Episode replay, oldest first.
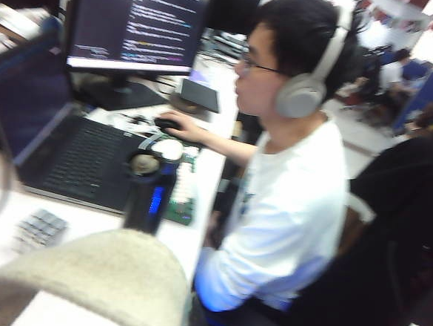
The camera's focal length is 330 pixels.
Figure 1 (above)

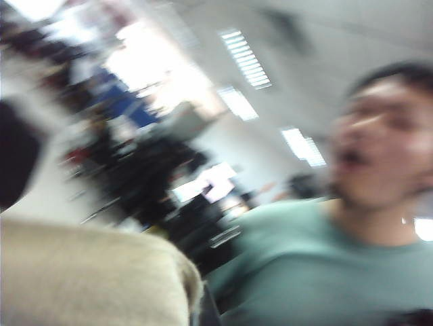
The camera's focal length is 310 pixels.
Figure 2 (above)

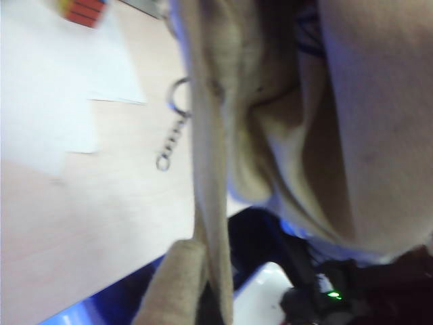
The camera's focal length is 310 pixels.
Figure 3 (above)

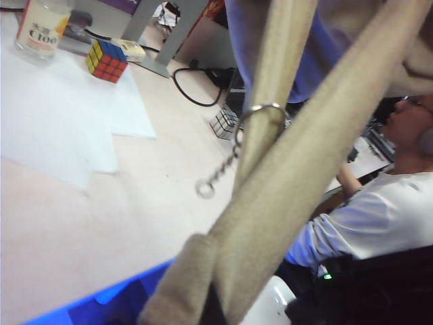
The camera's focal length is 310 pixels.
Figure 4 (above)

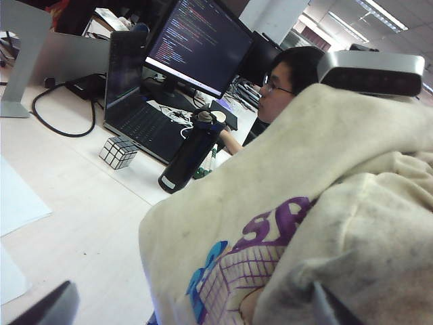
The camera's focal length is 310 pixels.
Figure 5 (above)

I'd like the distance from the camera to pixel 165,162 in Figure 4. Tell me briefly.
Close to 52.7 cm.
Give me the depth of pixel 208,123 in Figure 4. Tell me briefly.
69.7 cm or so.
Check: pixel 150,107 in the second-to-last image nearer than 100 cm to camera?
yes
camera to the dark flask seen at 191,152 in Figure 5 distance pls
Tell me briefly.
I'd estimate 79.8 cm.
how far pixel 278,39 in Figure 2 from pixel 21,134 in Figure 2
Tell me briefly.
323.7 cm
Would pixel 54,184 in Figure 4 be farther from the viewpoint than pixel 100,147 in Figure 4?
no
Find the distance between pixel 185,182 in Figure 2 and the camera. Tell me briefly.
I'd estimate 436.7 cm.
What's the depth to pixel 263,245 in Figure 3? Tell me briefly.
Depth: 101.6 cm.
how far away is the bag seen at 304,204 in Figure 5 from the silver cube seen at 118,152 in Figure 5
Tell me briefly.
Around 69.6 cm.
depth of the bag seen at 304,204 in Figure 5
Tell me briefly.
Around 13.9 cm.
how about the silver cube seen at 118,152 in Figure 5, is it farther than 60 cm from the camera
yes
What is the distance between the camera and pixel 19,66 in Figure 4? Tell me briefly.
Close to 45.0 cm.
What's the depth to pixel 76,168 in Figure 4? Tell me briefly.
Depth: 40.7 cm.
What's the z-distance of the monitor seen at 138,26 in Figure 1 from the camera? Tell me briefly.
Maybe 111.4 cm.
